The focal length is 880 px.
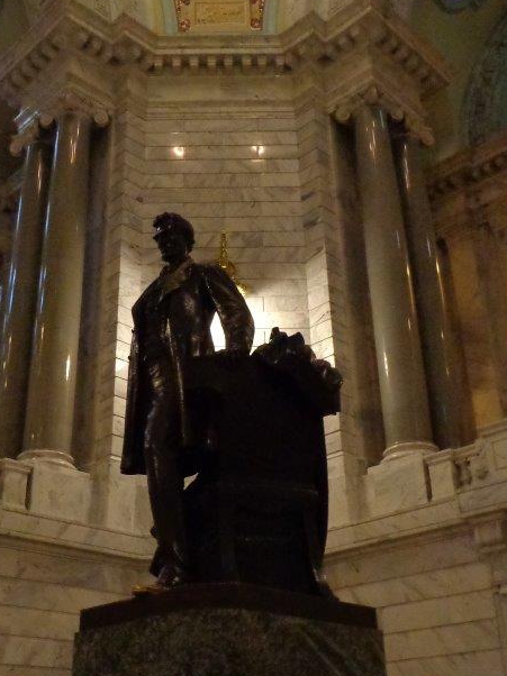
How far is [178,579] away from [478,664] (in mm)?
5718

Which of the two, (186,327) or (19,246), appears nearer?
(186,327)

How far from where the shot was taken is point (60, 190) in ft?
39.7

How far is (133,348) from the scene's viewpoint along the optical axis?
180 inches

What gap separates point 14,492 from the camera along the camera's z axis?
9570mm

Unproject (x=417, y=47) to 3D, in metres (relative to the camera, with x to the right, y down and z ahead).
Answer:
(2.50, -4.44, 13.61)

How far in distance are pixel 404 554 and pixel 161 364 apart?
19.8 ft

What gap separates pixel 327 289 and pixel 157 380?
7528 millimetres

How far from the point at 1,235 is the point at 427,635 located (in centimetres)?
1269

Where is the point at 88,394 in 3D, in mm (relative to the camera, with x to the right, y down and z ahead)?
(-2104, 723, 11216)

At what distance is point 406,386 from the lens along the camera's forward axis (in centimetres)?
1115

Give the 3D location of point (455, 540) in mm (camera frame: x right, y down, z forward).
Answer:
(2092, 2100, 9162)

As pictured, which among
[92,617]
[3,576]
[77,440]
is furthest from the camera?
[77,440]

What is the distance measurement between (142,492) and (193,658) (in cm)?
727

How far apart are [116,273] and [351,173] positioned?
3.92 m

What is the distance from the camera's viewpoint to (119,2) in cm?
1371

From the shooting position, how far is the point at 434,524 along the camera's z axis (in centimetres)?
919

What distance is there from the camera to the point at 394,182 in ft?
41.3

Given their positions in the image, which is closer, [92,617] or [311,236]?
[92,617]

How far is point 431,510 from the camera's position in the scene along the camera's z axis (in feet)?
30.8

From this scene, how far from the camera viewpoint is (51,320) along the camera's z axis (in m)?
11.3

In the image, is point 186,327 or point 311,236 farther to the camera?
point 311,236

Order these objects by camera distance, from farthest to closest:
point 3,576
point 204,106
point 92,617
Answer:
point 204,106 > point 3,576 > point 92,617
